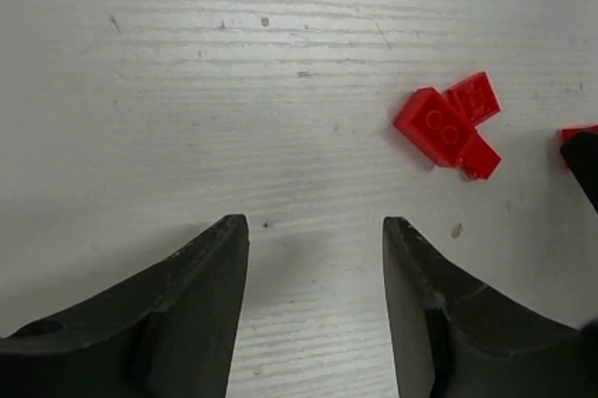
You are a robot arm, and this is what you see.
am I lined up on the red lego at pixel (473,96) to within 1 in

No

how much further forward from fingertips to the red lego at pixel (473,96)
(Unit: inches) Tell me briefly.

2.5 in in the pointing direction.

